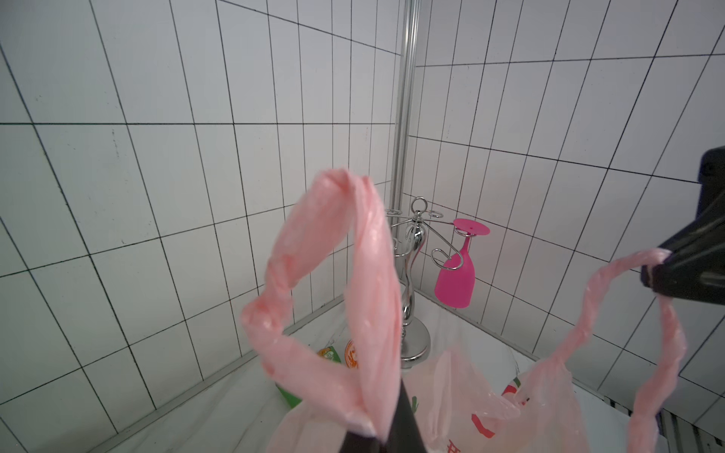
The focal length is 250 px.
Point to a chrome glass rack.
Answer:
(415, 240)

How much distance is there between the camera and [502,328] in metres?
0.706

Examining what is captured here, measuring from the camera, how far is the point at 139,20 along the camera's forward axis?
12.78 inches

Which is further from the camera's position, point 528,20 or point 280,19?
point 528,20

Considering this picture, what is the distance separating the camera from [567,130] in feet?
1.665

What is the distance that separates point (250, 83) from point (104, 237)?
0.310 m

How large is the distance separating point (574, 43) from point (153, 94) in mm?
703

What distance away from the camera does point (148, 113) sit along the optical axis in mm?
358

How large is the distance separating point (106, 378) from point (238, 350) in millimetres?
212

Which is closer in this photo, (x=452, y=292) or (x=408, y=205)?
(x=452, y=292)

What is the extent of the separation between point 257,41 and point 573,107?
589 mm

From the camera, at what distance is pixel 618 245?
49.8 centimetres

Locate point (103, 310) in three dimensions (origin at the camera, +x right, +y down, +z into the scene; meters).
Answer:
(-0.413, 0.118, 0.386)

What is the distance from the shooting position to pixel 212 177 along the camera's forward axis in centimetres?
44.0

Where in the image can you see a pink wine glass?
(454, 281)

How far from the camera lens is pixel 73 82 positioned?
0.304 meters

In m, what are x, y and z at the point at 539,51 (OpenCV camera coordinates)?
(0.327, -0.328, 0.507)

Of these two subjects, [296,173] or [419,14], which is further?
[419,14]

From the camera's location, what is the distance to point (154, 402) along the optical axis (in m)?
0.477
